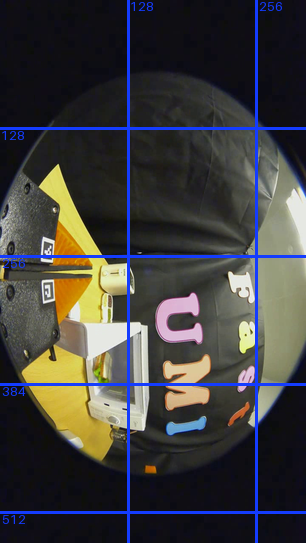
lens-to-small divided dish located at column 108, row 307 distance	641 millimetres
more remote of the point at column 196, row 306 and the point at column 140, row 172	the point at column 196, row 306
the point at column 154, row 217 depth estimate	662 millimetres
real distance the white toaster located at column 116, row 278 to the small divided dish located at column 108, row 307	182 millimetres
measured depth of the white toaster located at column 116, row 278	587 millimetres
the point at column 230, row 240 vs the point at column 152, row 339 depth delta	176 millimetres
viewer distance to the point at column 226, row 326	660 millimetres
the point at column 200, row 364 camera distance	556 millimetres
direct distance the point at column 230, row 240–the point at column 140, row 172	835 millimetres
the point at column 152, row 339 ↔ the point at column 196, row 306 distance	340 millimetres
